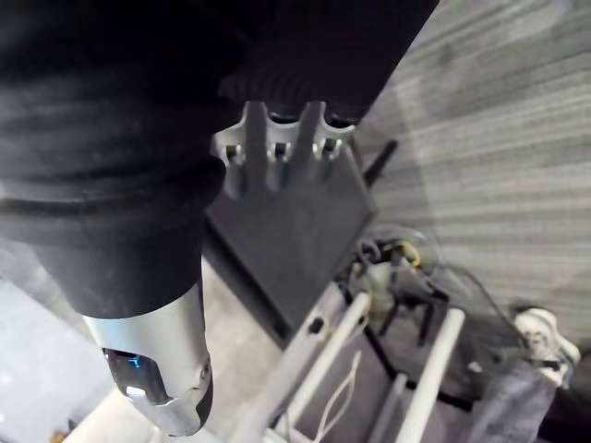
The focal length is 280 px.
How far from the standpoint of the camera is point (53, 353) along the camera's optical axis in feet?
2.027

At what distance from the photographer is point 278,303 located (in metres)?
0.444

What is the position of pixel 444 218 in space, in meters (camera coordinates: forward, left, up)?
(0.787, -0.448, 0.036)

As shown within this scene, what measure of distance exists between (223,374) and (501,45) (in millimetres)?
716

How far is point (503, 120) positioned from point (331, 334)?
3.081 ft

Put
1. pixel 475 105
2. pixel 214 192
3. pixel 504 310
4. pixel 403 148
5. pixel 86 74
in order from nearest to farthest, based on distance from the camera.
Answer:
pixel 86 74 → pixel 214 192 → pixel 475 105 → pixel 403 148 → pixel 504 310

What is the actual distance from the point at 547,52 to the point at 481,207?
1.167ft

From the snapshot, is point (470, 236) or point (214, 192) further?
point (470, 236)

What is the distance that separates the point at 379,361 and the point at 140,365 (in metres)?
1.545

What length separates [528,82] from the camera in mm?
499

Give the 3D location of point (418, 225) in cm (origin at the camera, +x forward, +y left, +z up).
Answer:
(85.0, -40.4, 1.6)

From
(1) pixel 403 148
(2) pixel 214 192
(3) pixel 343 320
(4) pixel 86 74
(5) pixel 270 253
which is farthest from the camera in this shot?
(3) pixel 343 320

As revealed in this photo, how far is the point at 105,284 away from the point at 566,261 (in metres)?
0.961

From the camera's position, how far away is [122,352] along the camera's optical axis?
75mm

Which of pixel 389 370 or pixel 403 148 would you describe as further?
pixel 389 370

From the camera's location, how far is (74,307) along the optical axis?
0.067m

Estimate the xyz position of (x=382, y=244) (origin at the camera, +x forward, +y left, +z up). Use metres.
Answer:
(0.967, -0.334, -0.046)

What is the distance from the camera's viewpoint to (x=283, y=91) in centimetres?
7.2

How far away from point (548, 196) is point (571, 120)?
175mm

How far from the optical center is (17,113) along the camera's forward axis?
1.44 inches

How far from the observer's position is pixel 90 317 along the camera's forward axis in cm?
6.8

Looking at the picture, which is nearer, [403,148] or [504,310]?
[403,148]

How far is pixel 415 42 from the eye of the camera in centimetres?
56.0
